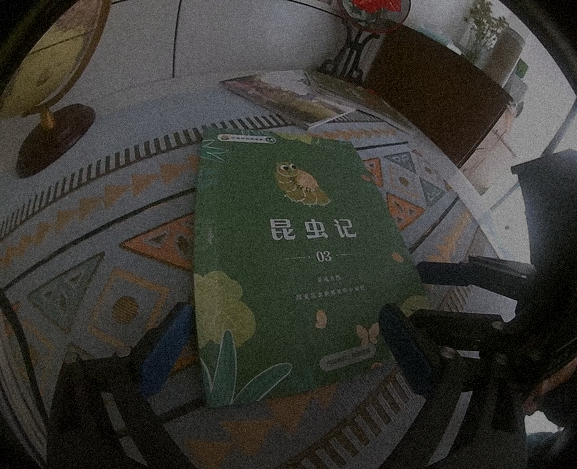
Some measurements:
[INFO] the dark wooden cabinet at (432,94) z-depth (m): 0.356
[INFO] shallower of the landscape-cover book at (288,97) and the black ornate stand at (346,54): landscape-cover book
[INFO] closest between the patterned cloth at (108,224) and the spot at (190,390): spot at (190,390)
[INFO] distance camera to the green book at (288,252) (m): 0.139
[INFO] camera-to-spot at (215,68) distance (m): 0.300
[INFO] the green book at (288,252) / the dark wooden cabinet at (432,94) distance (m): 0.545
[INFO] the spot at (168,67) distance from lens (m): 0.247
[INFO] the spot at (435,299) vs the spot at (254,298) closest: spot at (254,298)
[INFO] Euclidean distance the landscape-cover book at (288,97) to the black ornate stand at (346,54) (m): 0.279
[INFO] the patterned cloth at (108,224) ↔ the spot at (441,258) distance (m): 0.295
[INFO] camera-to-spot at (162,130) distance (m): 0.181
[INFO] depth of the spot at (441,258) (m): 0.187
